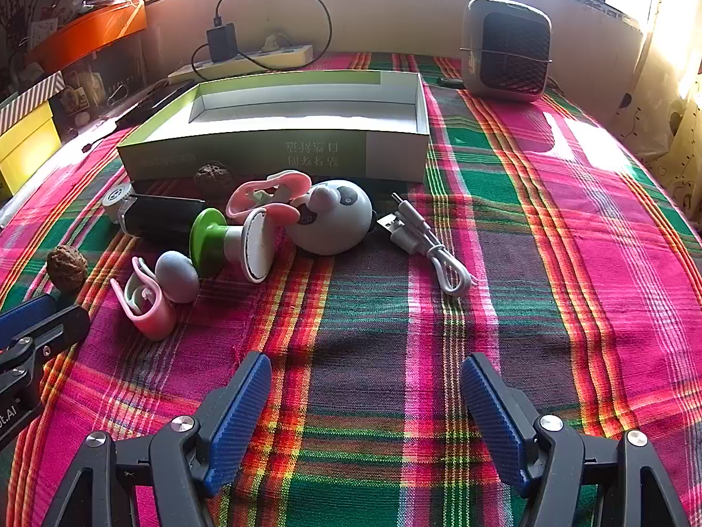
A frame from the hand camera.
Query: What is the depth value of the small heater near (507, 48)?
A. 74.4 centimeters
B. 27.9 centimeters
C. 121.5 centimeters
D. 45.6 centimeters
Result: B
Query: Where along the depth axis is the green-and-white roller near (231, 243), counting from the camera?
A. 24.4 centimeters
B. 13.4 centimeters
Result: B
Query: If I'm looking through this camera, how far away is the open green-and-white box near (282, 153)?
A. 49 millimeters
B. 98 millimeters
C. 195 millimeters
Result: C
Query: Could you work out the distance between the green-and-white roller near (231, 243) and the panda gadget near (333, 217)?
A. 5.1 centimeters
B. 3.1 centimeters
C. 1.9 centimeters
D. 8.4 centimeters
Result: A
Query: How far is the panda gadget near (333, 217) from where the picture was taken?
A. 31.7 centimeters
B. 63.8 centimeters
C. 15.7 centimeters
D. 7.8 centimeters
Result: C
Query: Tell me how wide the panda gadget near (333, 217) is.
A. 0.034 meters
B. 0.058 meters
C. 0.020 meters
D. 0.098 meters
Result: A
